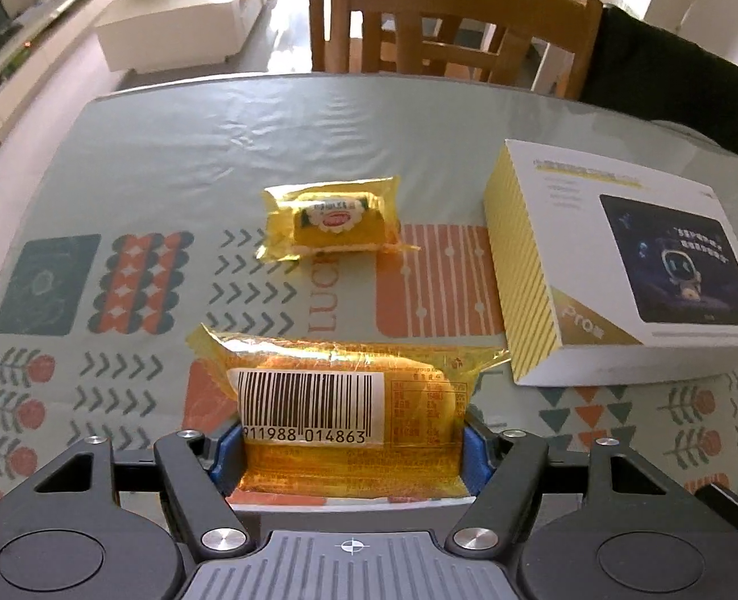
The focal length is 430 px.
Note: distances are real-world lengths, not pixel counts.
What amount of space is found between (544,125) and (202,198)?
1.232 ft

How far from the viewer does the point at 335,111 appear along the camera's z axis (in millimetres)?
411

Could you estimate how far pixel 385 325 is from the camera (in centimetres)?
30.0

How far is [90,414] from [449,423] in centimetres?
26.2

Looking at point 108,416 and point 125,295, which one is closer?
point 108,416

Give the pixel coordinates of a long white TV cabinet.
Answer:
[10, 58]

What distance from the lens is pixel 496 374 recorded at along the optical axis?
0.946ft

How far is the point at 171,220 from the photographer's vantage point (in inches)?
13.12

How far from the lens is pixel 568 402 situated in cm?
28.1

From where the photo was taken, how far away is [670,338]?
0.760ft

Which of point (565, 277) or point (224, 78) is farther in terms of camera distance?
point (224, 78)

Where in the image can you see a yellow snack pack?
(345, 411)

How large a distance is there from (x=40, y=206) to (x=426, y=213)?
388 mm

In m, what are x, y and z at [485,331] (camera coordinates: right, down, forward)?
(0.086, 0.023, 0.304)

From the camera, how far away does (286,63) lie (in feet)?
5.568

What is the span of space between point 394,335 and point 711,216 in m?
0.322

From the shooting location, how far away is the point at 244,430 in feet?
0.375

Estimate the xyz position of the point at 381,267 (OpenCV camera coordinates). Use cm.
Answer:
(1.0, -2.5, 32.3)

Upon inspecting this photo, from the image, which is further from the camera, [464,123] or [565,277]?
[464,123]
